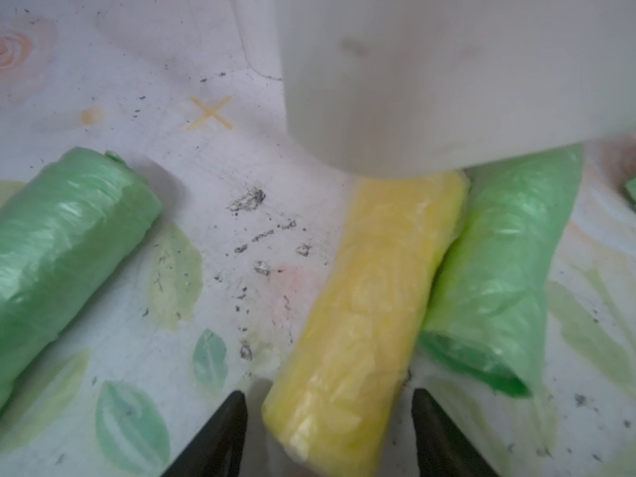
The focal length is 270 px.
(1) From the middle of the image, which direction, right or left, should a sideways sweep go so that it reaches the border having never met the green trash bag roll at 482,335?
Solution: Left
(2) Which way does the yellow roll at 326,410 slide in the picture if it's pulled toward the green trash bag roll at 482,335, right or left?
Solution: Right
